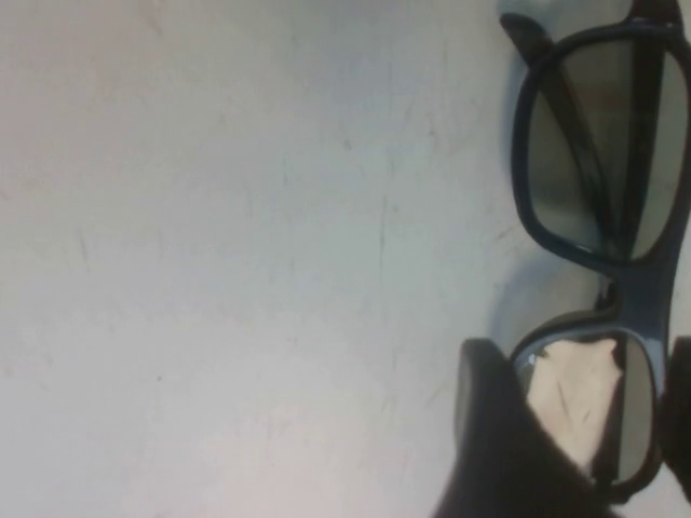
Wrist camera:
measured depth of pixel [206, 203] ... 6.9 inches
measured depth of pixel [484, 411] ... 3.5 inches
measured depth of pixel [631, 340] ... 7.3 inches
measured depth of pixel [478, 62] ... 7.0 inches
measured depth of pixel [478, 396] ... 3.7 inches
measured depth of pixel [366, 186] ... 7.2 inches
